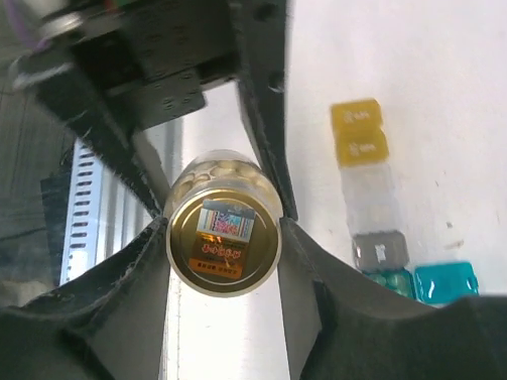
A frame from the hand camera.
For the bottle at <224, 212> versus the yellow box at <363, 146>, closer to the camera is the bottle.
